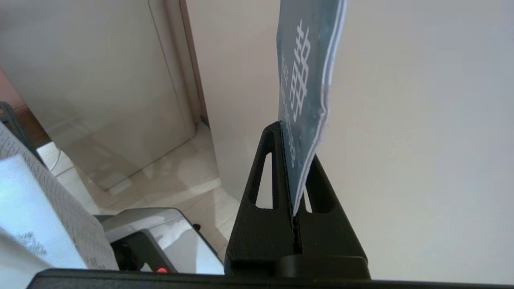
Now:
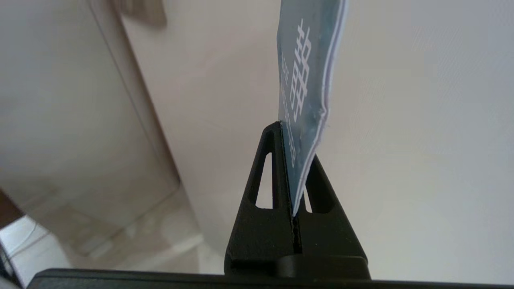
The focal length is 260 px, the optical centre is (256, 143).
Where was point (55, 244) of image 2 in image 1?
[78, 177]
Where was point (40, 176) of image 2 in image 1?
[65, 102]
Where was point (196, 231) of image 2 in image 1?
[213, 176]
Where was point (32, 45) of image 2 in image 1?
out of view
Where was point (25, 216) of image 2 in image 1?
[52, 142]
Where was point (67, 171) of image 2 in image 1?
[90, 101]
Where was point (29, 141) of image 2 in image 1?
[55, 63]
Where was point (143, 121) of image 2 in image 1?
[166, 57]
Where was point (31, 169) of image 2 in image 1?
[57, 93]
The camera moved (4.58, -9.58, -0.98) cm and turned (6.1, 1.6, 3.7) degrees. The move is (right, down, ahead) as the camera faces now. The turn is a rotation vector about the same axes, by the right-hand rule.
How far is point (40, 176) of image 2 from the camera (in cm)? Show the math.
Same point in image 1: (65, 102)
Lens distortion: small
Corrected for the turn = (65, 102) rotated by (-6.1, -1.6, -3.7) degrees = (54, 142)
Disparity in y = 142 - 176 = -34 px
Pixels from centre = 142 - 143 = -1 px
Depth = (focal length * move down - pixels from centre * move ahead) / disparity = (260 * (-9.58) - (-1) * (-0.98)) / (-34) = (-2490.8 - 0.98) / (-34) = -2491.78 / (-34) = 73.3 cm
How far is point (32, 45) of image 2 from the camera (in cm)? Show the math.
Same point in image 1: out of view, so can't triangulate
Depth: about 60.0 cm
